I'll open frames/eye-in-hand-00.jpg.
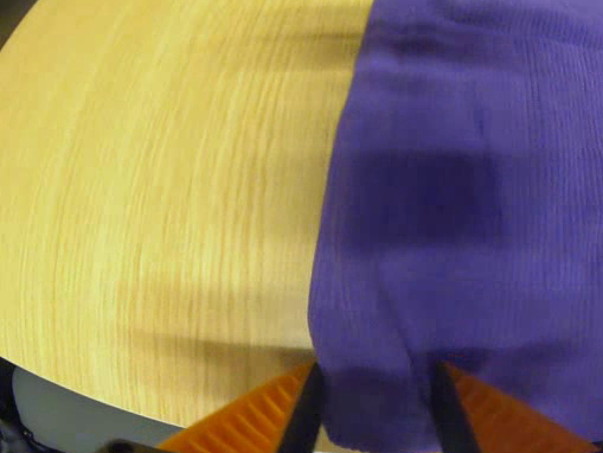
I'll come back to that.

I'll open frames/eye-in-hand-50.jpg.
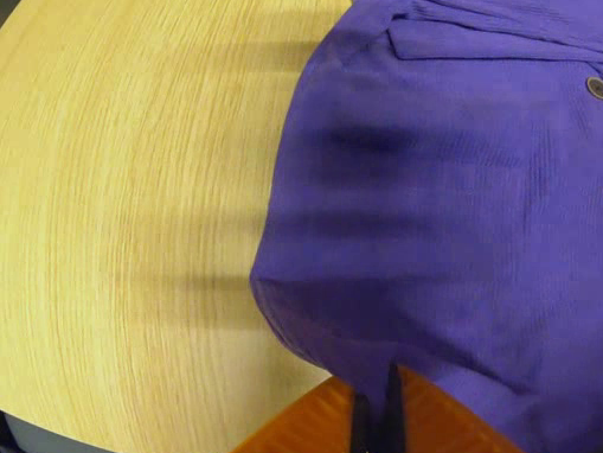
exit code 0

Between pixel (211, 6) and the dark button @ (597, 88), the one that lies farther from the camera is pixel (211, 6).
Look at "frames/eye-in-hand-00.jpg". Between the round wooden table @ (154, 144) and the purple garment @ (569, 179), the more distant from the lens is the round wooden table.
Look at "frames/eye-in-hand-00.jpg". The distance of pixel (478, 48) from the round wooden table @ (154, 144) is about 18.1cm.
